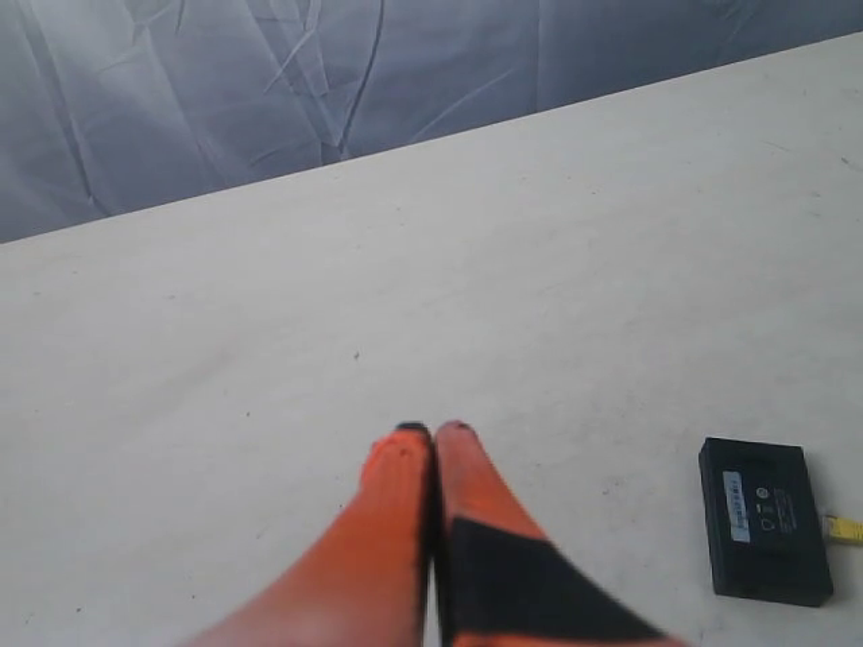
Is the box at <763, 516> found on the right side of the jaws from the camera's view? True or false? true
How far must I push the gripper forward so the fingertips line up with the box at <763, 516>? About 195 mm, forward only.
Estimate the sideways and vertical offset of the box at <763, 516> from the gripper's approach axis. Go 178 mm to the right and 167 mm down.
